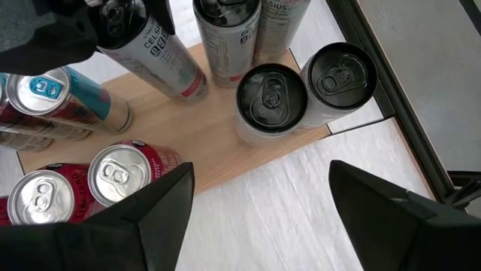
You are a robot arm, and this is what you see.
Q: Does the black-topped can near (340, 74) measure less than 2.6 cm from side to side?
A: No
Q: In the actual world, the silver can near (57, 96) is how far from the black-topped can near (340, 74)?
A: About 23.2 cm, straight-line.
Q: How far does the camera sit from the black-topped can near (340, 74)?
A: Estimated at 18.4 cm.
